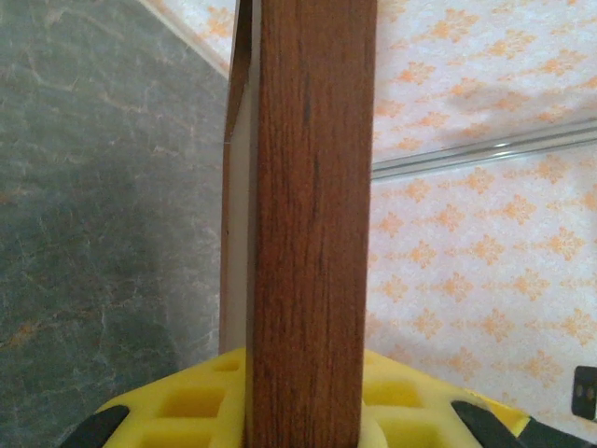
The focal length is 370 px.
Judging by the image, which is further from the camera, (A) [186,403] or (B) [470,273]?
(B) [470,273]

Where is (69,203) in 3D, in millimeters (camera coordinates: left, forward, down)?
(186, 301, -18)

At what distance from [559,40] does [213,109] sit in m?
0.46

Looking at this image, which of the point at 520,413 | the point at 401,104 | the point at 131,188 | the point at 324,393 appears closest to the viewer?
the point at 324,393

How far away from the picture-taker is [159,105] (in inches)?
15.58

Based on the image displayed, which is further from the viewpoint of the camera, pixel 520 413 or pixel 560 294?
pixel 560 294

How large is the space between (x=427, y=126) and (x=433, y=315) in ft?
1.21

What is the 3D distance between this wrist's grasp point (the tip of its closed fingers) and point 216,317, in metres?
0.36

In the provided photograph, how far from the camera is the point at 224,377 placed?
0.07 metres

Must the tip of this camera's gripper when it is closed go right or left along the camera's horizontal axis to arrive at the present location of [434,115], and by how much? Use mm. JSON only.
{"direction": "right", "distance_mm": 248}

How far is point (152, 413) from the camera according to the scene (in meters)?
0.06

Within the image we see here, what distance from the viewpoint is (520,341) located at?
0.65 meters

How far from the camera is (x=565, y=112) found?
622 millimetres

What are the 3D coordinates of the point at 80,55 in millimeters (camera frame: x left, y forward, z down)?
(190, 324, -151)

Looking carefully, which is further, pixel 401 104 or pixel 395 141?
pixel 395 141

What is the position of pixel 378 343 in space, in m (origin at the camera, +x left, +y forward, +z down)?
(-0.178, 0.771, 0.251)

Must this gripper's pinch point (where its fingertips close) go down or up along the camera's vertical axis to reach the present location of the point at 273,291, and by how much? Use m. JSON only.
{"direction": "up", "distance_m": 0.026}

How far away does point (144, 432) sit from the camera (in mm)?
56

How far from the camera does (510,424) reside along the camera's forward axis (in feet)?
0.82

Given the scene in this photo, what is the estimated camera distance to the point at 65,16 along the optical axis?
0.32 meters

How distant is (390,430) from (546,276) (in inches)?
29.00

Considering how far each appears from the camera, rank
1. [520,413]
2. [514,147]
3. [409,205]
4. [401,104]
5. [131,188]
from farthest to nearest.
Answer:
[409,205], [514,147], [401,104], [131,188], [520,413]

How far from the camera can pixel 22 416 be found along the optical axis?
0.26 m

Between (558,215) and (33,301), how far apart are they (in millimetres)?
783

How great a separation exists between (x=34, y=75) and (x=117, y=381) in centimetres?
26.3

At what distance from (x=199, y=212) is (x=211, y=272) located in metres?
0.07

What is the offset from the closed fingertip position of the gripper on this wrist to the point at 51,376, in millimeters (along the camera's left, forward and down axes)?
(184, 181, 80)
